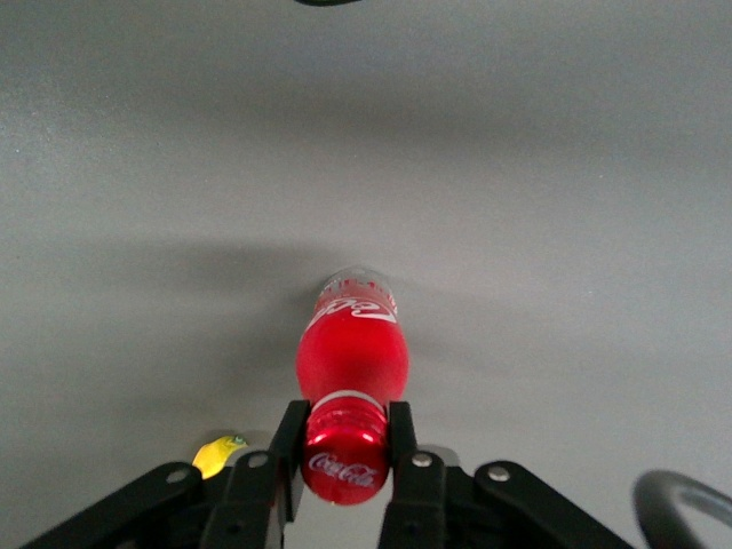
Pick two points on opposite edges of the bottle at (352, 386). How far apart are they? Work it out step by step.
True span ~ 4.2 cm
Endpoints: (300, 386), (405, 386)
Apparent span = 405 - 300 = 105 px
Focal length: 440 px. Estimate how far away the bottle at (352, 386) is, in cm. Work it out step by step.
Distance = focal length * true span / apparent span = 440 * 4.2 / 105 = 17.6 cm
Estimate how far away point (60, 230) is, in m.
0.279
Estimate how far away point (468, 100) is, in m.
0.278
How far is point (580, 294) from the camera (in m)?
0.308
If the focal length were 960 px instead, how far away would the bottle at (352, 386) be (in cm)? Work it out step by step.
Distance = focal length * true span / apparent span = 960 * 4.2 / 105 = 38.4 cm
